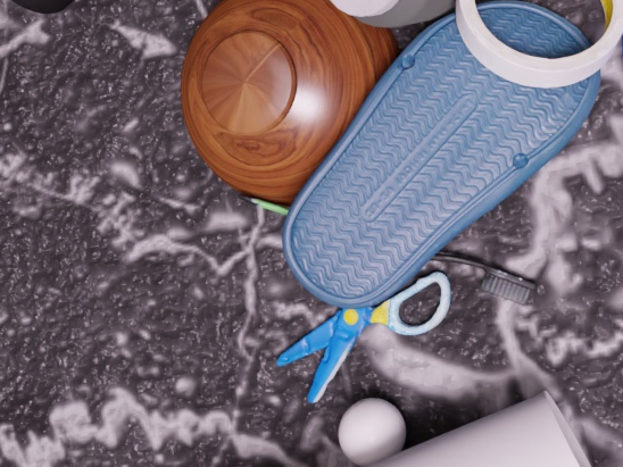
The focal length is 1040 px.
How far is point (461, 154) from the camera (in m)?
0.568
